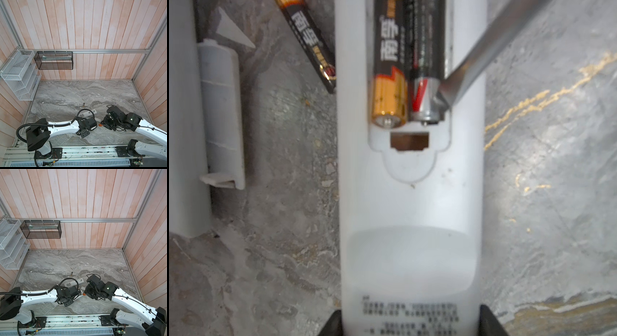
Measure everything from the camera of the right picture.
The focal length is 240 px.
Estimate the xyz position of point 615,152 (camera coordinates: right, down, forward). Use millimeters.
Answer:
(88, -6, 91)

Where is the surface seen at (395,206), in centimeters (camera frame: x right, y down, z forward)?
(0.1, 1.1, 7.4)

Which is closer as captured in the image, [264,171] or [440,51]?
[440,51]

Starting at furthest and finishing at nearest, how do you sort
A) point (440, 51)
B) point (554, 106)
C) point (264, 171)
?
point (264, 171) > point (554, 106) > point (440, 51)

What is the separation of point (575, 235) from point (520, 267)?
2.8 centimetres

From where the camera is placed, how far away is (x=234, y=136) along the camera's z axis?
4.75 inches

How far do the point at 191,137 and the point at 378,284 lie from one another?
10.5 centimetres

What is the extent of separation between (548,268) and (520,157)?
52 millimetres

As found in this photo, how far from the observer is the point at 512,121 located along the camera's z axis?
97mm

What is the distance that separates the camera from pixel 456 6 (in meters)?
0.072

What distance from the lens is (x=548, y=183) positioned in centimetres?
9.9

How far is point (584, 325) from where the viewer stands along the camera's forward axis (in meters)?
0.109

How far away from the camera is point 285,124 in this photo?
11.8 centimetres

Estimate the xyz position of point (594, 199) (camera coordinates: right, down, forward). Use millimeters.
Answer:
(85, 12, 96)

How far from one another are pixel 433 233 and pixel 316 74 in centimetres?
8.1

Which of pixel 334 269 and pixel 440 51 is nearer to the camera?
pixel 440 51

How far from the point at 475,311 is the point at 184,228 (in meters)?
0.136

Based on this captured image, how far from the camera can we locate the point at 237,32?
11.4cm

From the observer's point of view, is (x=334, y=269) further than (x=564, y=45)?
Yes

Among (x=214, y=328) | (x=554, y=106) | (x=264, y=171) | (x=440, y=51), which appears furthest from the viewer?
(x=214, y=328)

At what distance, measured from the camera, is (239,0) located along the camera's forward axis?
111 mm

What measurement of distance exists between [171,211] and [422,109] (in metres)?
0.126

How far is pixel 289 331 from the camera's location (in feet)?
0.488
